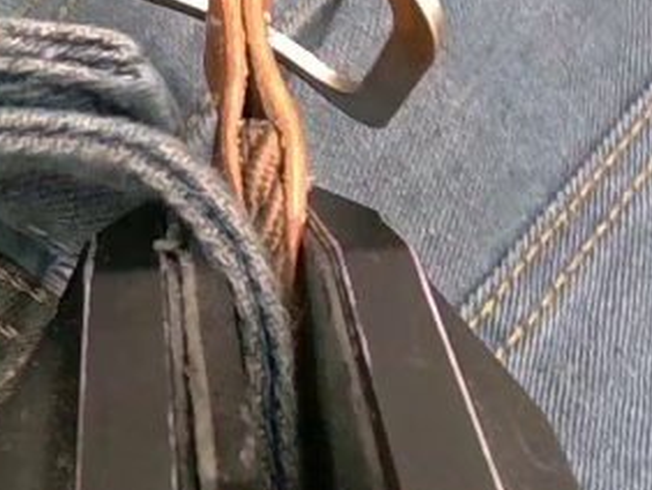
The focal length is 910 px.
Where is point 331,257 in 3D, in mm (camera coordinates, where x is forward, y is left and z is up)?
(74, 0, -1)

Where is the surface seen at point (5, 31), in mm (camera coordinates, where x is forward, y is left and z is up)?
(76, 28, 19)

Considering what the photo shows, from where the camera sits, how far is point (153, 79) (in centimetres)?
8.1

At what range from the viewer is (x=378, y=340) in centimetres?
6.8

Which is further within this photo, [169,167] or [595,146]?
[595,146]

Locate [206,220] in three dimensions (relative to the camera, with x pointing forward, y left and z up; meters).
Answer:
(0.075, 0.010, 0.002)

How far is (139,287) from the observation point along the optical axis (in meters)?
0.070

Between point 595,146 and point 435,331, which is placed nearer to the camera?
point 435,331

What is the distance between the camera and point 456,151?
143 millimetres

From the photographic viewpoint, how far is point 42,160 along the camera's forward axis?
0.246ft

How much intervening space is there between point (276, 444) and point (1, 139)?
3.3 cm

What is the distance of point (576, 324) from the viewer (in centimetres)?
14.0

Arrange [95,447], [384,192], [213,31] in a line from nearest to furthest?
[95,447], [213,31], [384,192]

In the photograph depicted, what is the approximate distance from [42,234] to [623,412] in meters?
0.087

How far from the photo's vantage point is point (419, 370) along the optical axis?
0.222ft

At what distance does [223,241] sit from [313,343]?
0.011m

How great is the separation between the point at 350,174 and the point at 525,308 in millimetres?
32

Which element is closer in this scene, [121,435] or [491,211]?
[121,435]

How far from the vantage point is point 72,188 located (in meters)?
0.080

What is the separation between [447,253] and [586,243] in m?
0.021

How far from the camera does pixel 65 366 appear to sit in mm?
66

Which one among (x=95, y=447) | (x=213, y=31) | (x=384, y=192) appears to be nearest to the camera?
(x=95, y=447)
